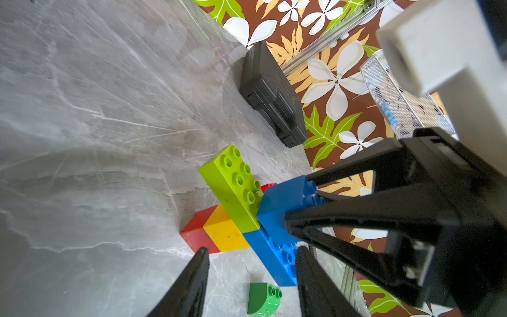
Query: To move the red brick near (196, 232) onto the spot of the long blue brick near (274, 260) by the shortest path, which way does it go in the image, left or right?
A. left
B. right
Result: B. right
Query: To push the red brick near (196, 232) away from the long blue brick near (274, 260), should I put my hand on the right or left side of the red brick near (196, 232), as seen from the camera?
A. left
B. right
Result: B. right
